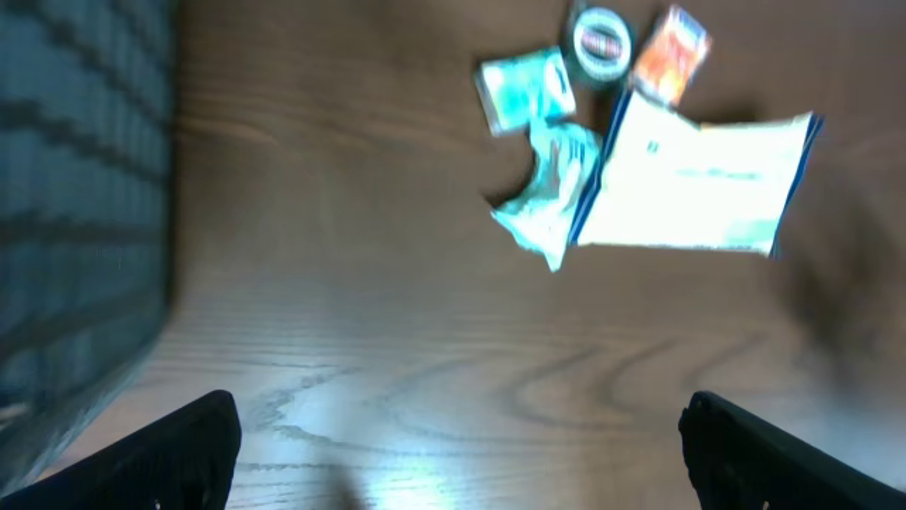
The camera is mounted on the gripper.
Input: Report the distance the teal wipes packet at x=524, y=82 lies ahead of the fingertips along the gripper's heading.
(A) 330 mm (B) 538 mm
Output: A
Input: Within 40 mm, is the end effector aimed at the teal wipes packet at x=524, y=82?
(A) Yes (B) No
Output: B
